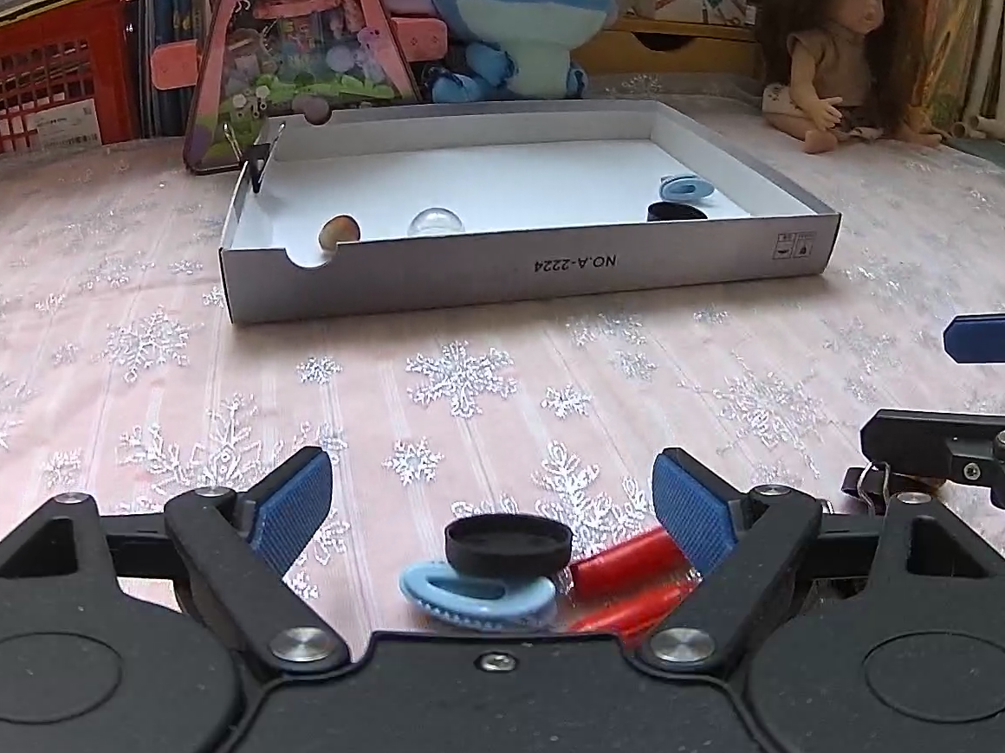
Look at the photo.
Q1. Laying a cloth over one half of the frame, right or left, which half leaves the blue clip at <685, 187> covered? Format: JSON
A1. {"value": "right"}

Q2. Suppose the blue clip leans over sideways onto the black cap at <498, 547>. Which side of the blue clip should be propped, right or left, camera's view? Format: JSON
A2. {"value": "left"}

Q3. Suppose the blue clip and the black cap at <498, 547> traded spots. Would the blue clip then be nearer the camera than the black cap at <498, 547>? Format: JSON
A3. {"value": "yes"}

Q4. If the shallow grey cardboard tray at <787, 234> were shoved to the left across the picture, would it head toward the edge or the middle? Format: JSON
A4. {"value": "the middle"}

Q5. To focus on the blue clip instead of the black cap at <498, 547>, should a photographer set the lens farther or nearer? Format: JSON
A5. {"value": "farther"}

